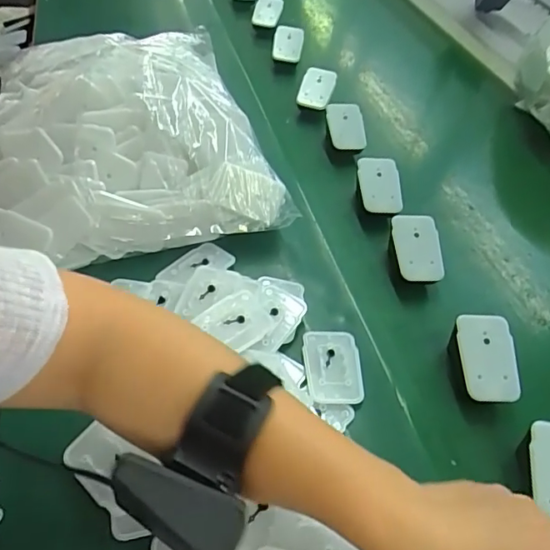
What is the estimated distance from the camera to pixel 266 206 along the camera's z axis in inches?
18.77

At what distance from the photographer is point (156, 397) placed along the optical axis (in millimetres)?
278

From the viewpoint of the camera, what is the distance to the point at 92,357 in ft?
0.874

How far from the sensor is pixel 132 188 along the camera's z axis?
0.481 metres

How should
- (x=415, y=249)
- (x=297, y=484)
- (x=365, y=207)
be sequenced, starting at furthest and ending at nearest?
(x=365, y=207) → (x=415, y=249) → (x=297, y=484)

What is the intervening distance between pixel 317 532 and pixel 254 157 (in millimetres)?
319

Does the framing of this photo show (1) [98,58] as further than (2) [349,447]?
Yes

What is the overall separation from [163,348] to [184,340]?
12mm

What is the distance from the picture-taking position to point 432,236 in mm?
466

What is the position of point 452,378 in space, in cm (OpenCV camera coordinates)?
(14.7, 8.5, 41.5)

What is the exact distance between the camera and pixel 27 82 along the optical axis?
0.527 meters

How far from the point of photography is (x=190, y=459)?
253 millimetres

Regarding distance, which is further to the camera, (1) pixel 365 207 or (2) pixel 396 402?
(1) pixel 365 207

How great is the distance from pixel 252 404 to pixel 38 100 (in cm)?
39.5

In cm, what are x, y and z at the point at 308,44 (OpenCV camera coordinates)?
(5.3, -36.0, 78.7)

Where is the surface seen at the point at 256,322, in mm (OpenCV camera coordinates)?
(-15, 39, 412)

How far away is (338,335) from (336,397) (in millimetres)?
59

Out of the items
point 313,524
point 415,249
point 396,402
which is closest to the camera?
point 313,524

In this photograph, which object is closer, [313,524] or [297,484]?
[297,484]

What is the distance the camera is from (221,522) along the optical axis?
0.237 meters

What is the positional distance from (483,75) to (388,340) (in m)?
0.602

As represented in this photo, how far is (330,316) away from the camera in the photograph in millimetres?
438

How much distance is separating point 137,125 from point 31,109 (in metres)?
0.104
